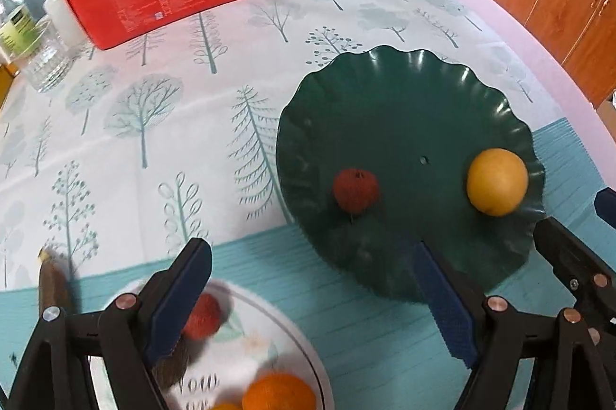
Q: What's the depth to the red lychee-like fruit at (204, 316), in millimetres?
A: That's 156 millimetres.
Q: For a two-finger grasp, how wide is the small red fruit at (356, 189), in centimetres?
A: Probably around 3.3 centimetres.
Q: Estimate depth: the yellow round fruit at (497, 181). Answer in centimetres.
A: Maybe 18.1 centimetres.
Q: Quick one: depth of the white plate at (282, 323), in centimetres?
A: Depth: 17.9 centimetres.
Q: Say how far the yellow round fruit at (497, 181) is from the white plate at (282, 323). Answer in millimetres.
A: The distance is about 184 millimetres.
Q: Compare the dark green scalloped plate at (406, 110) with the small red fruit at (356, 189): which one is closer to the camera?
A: It looks like the small red fruit is nearer.
